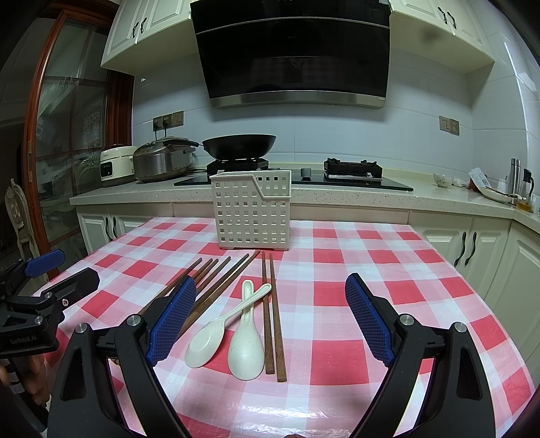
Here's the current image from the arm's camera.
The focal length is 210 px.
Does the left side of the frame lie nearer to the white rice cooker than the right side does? yes
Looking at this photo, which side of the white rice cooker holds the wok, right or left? right
